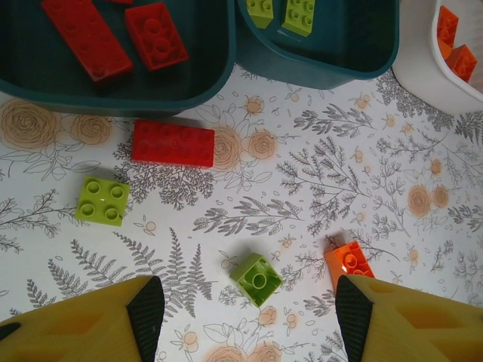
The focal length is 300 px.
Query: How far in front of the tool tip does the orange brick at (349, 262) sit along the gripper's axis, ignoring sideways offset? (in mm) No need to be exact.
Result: 158 mm.
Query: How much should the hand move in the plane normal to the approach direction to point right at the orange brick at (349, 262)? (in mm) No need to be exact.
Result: Right: 102 mm and down: 128 mm.
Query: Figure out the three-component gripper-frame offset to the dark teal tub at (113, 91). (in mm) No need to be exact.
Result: Left: 106 mm, up: 35 mm and forward: 171 mm.
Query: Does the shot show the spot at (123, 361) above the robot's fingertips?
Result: No.
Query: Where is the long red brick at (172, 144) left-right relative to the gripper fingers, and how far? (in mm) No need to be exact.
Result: Left: 59 mm.
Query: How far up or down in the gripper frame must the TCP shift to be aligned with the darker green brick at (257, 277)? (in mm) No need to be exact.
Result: Down: 114 mm.
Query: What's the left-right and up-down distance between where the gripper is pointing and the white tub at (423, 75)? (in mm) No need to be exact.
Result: Right: 197 mm and up: 37 mm.
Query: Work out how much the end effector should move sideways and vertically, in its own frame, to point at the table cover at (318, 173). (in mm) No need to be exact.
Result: Right: 74 mm and down: 55 mm.
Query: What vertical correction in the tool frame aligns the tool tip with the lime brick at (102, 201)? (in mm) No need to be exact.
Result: Down: 33 mm.
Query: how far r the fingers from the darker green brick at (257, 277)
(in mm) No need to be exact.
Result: 168 mm.
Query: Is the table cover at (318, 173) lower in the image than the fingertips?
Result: No.
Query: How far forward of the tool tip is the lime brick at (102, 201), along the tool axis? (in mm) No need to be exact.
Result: 113 mm.
